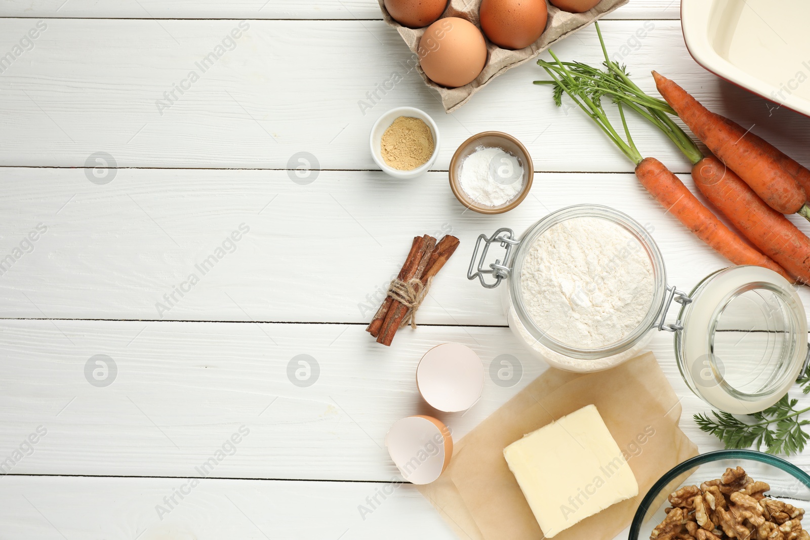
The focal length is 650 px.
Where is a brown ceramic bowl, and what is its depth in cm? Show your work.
Pixel: (494, 143)
Opposite edges: (453, 194), (525, 147)
Size in pixels = sqrt((525 - 453)**2 + (194 - 147)**2) = 86 px
Real size ~ 6.2 cm
Distance = focal length * real size / size in pixels = 650 * 6.2 / 86 = 46.9 cm
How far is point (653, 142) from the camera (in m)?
0.490
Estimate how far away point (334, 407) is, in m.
0.482
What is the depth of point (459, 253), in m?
0.484
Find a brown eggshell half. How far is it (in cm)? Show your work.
Pixel: (419, 448)
Opposite edges: (404, 418), (435, 479)
Size in pixels = sqrt((435 - 404)**2 + (479 - 418)**2) = 68 px
Real size ~ 4.9 cm
Distance = focal length * real size / size in pixels = 650 * 4.9 / 68 = 46.8 cm
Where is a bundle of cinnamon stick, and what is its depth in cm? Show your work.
Pixel: (411, 278)
Opposite edges: (376, 341), (447, 235)
Size in pixels = sqrt((447 - 376)**2 + (341 - 235)**2) = 128 px
Real size ~ 9.4 cm
Distance = focal length * real size / size in pixels = 650 * 9.4 / 128 = 47.7 cm
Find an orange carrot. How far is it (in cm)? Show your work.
Pixel: (699, 216)
Opposite edges: (638, 166), (792, 279)
Size in pixels = sqrt((792 - 638)**2 + (279 - 166)**2) = 191 px
Real size ~ 13.9 cm
Distance = focal length * real size / size in pixels = 650 * 13.9 / 191 = 47.3 cm
